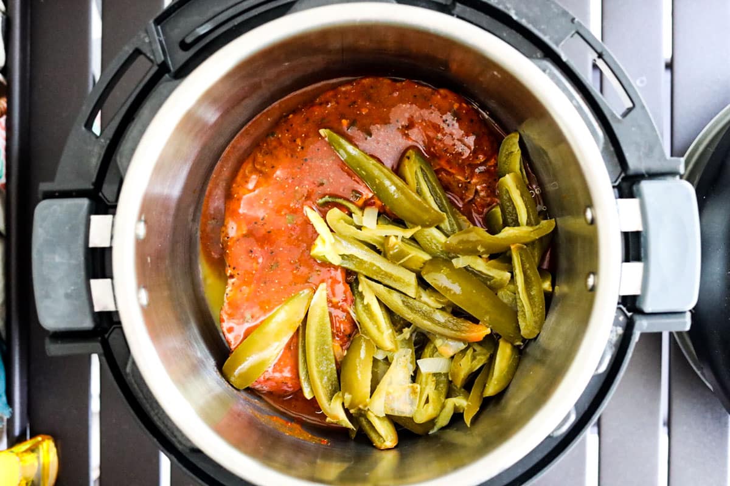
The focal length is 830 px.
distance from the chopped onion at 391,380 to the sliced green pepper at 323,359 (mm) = 41
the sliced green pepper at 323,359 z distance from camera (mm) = 477
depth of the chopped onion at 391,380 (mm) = 475
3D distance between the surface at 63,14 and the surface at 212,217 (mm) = 162
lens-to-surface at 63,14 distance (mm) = 525
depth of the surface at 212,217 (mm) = 511
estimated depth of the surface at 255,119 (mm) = 498
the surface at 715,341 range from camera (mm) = 490
